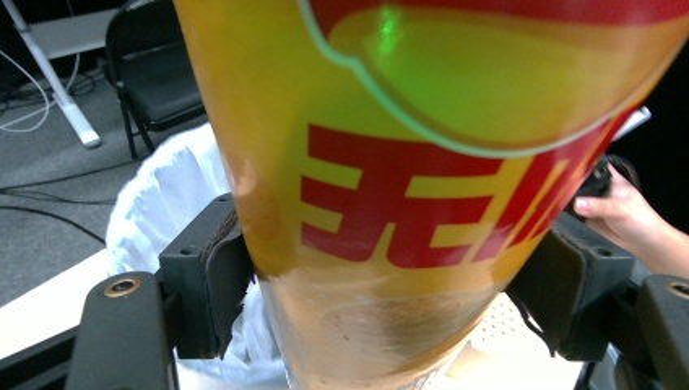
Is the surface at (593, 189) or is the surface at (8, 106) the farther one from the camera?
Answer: The surface at (8, 106)
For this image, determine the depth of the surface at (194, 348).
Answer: 7.5 centimeters
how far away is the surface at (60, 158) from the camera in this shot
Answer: 151.8 centimeters
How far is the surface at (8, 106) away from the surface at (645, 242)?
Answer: 241.4 centimeters
